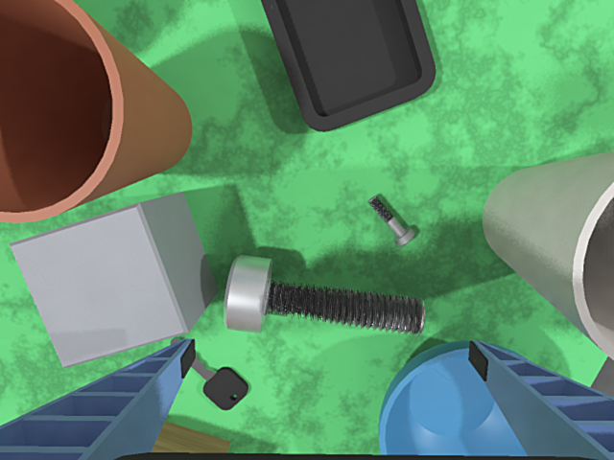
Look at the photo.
Figure out the three-component gripper-frame offset to the cup at [77, 112].
a: 11.7 cm to the left; 8.8 cm up; 5.9 cm forward b: 11.7 cm to the right; 8.8 cm up; 5.9 cm forward c: 11.7 cm to the left; 8.8 cm down; 5.9 cm forward d: 11.7 cm to the right; 8.8 cm down; 5.9 cm forward
a
Sideways move to line up with the block at [118, 279], please.
a: 8.6 cm to the right b: 8.6 cm to the left
b
how much left or right till im lined up with the key
a: 5.9 cm to the left b: 5.9 cm to the right
a
Should you shift left or right to be lined up with the tray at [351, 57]?
a: right b: left
a
My fingers vs the cup at [556, 235]: how far apart, left to right?
a: 7.4 cm to the left b: 7.4 cm to the right
b
The bolt at [392, 222] sideways from the fingers: how far?
a: 3.4 cm to the right b: 3.4 cm to the left
a
